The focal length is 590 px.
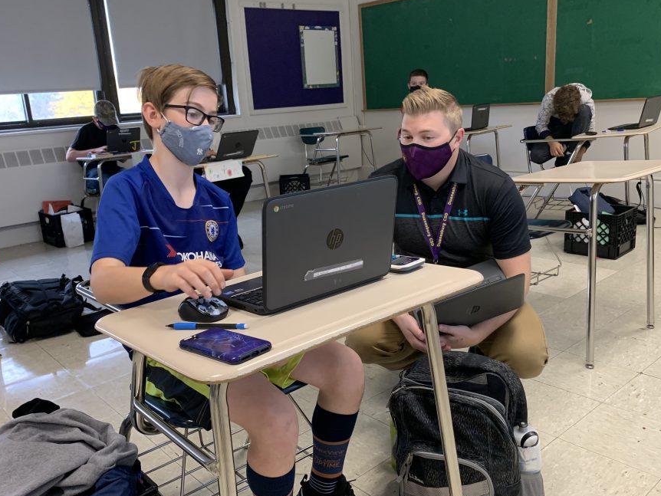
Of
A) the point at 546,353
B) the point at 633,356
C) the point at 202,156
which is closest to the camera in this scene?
the point at 202,156

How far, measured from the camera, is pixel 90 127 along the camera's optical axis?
17.3ft

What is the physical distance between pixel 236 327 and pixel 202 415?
0.34 meters

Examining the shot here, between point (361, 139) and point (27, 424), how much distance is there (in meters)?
6.82

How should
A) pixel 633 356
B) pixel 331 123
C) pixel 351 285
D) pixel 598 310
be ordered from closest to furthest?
pixel 351 285 < pixel 633 356 < pixel 598 310 < pixel 331 123

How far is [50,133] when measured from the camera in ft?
17.7

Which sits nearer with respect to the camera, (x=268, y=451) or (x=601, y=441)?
(x=268, y=451)

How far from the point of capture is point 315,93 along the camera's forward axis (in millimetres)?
7395

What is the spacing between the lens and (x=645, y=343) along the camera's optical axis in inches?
97.8

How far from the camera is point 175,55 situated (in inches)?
246

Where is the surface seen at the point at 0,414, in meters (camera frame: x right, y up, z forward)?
(-1.28, -0.64, 2.24)

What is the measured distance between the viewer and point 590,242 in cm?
226

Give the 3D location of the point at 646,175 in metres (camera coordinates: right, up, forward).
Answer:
(1.26, 0.29, 2.35)

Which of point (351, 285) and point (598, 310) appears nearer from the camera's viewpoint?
point (351, 285)

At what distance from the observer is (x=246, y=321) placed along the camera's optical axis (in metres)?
1.02

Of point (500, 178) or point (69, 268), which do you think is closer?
point (500, 178)

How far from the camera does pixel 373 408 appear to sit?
2.12 m

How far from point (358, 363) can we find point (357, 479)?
495 millimetres

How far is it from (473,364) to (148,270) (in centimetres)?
89

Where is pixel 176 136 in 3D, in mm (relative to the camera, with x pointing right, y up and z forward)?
(-358, 259, 1369)

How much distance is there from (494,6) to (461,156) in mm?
5019

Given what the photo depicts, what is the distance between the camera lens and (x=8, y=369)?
266 centimetres

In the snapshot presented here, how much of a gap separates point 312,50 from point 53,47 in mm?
3056
